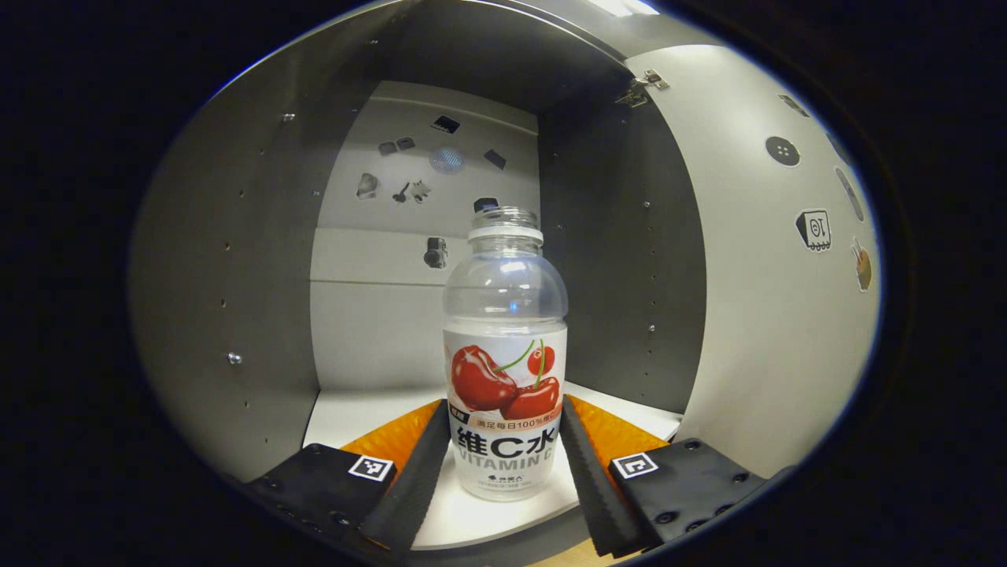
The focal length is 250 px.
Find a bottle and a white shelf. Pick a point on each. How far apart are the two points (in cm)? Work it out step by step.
Bottle: pixel (505, 354), depth ≈ 10.0 cm
White shelf: pixel (354, 409), depth ≈ 22.6 cm
Gap across the image ≈ 21.9 cm
Depth gap = 22.6 − 10.0 = 12.6 cm
Straight-line distance = √(gap across the image² + depth gap²) = √(21.9² + 12.6²) = 25.3 cm
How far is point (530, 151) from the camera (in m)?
0.44
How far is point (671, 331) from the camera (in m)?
0.22
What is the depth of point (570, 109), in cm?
35.4
